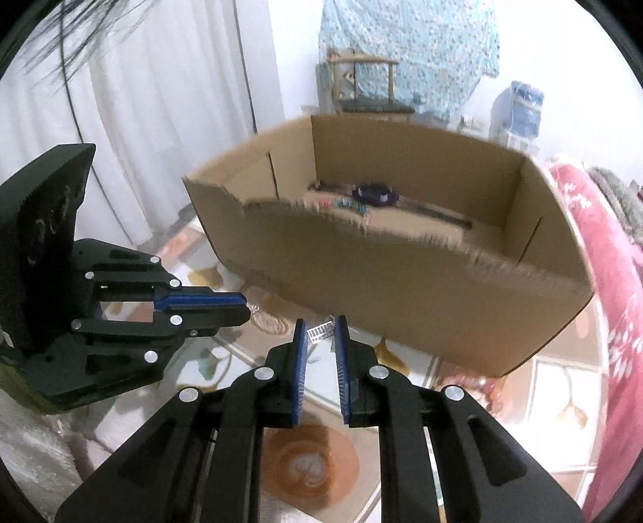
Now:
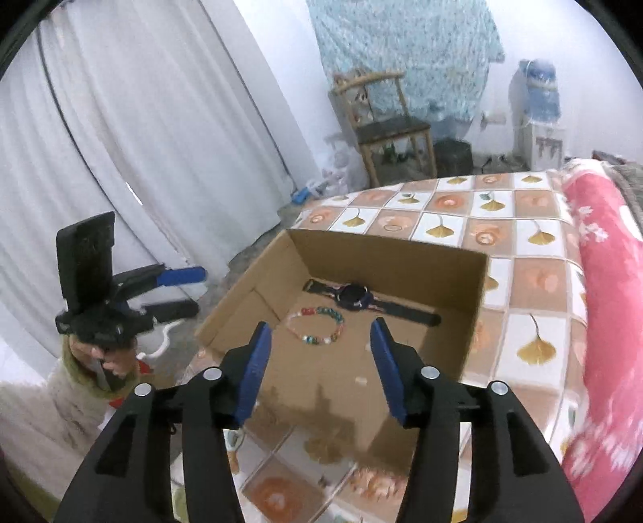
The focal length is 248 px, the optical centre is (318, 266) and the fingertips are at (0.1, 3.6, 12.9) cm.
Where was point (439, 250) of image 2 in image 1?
[481, 146]
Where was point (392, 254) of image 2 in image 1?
[426, 148]
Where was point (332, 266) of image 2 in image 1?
[350, 164]
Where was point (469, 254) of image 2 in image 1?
[512, 155]
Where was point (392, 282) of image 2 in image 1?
[420, 185]
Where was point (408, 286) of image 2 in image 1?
[440, 187]
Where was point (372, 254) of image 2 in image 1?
[403, 147]
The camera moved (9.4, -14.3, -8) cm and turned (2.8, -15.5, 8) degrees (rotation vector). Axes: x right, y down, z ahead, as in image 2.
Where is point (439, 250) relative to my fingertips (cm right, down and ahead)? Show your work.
Match in image 1: (481, 146)
Lens distortion: too large to triangulate
Depth ≈ 24.4 cm
Right of the camera ≈ 13.1 cm
Down from the camera ≈ -1.7 cm
Offset = (right, down, depth) − fingertips = (13.1, -1.7, 24.4) − (0.1, 3.6, 12.9) = (13.0, -5.3, 11.5) cm
Between the fingers? no
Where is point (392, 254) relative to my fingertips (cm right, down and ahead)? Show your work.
Match in image 1: (426, 148)
Lens distortion: too large to triangulate
Depth ≈ 29.4 cm
Right of the camera ≈ 9.0 cm
Down from the camera ≈ -1.4 cm
Offset = (right, down, depth) − fingertips = (9.0, -1.4, 29.4) − (0.1, 3.6, 12.9) = (8.9, -5.0, 16.5) cm
Between the fingers? no
